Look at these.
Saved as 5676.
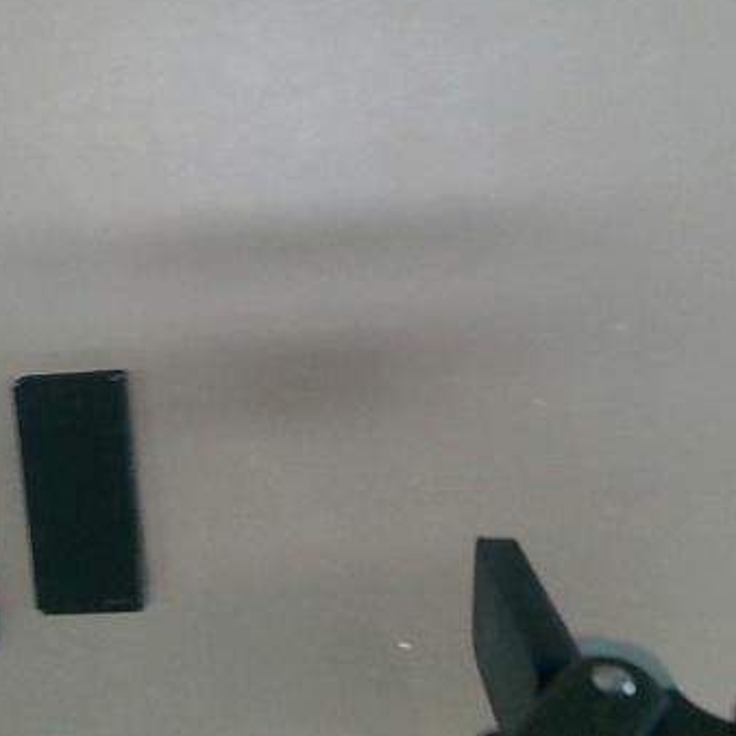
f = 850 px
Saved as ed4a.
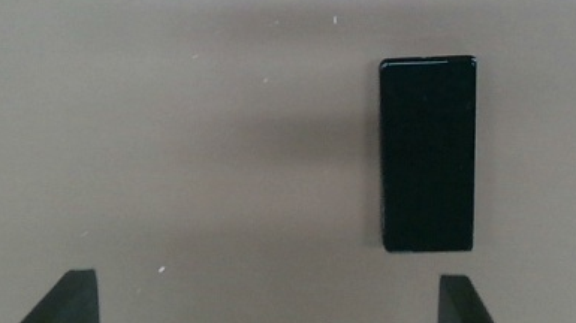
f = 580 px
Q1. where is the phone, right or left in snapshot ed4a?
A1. right

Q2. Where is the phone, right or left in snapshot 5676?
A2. left

